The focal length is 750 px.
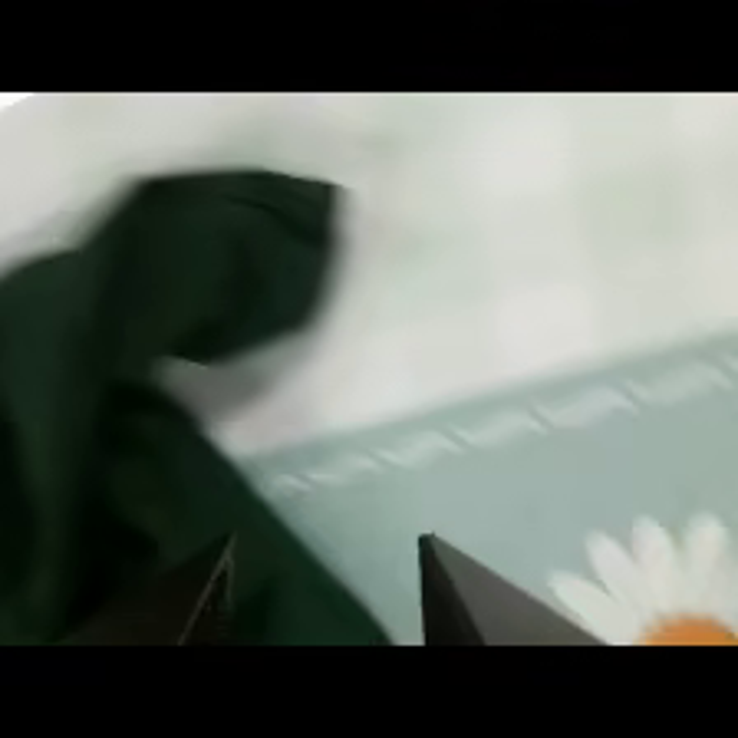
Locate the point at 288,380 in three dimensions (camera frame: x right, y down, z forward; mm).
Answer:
(-16, -14, 366)

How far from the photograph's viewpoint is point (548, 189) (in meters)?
0.328

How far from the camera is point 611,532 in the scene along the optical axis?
0.312 m

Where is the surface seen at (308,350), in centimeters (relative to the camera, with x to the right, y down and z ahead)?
(-0.6, -2.8, 36.3)

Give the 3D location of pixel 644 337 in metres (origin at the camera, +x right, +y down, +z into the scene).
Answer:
(0.134, -0.030, 0.312)

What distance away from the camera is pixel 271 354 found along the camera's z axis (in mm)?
368

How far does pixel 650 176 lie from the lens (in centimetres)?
31.3

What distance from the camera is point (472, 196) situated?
338mm

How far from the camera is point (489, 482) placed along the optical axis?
332 millimetres

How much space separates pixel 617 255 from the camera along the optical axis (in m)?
0.317

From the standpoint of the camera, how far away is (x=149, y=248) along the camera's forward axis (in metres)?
0.349

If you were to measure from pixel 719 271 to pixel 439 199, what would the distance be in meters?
0.120

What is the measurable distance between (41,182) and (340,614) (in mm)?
278

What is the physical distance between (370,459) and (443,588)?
0.592 feet

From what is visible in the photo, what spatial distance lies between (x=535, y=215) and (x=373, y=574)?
176 mm

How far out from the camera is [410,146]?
34.8 cm

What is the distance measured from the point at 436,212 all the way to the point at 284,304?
0.269 ft

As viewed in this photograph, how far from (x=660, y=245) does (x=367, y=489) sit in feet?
0.534
